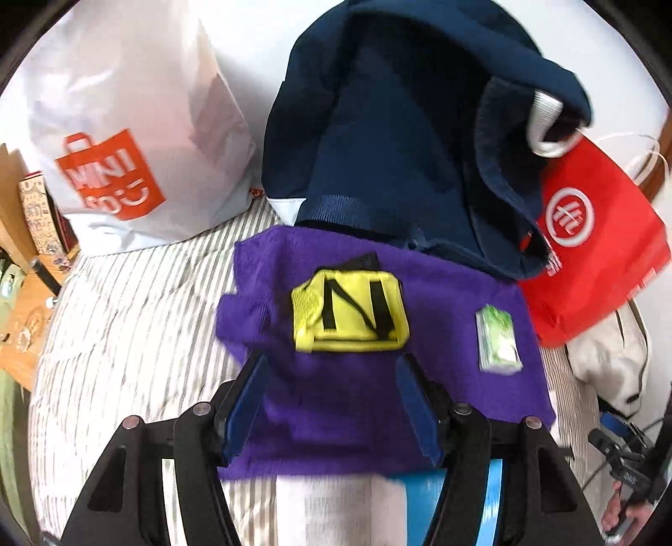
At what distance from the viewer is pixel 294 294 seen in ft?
0.74

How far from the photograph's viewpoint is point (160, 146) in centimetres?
13.0

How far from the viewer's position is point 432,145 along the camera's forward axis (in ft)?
0.81

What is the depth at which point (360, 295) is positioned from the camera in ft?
0.76

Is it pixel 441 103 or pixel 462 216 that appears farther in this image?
pixel 462 216

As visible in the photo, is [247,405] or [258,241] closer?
[247,405]

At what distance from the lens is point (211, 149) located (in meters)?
0.18

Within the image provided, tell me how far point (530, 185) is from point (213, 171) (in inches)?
15.21

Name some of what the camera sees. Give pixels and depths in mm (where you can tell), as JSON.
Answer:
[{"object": "white round logo", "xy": [570, 217]}, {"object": "little green-and-white tissue packet", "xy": [498, 340], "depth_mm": 240}, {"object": "grey-and-white striped bed cover", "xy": [126, 336], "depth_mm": 180}, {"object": "fuzzy purple towel", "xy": [357, 378], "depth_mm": 210}, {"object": "dark navy garment", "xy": [399, 147], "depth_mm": 254}, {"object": "orange logo", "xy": [126, 139]}]

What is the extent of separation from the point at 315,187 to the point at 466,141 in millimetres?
187

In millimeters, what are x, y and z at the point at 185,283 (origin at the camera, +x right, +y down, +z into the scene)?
(-145, -8, 225)

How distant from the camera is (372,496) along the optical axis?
0.529 feet

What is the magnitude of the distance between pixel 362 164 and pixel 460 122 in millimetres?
127

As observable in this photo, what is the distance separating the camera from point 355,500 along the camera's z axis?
0.16m

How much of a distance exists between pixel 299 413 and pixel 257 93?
0.35 metres

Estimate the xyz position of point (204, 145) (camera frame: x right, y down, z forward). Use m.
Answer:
(-0.103, -0.118, 0.165)

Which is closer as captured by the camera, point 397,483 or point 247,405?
point 247,405

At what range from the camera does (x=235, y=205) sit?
269 millimetres
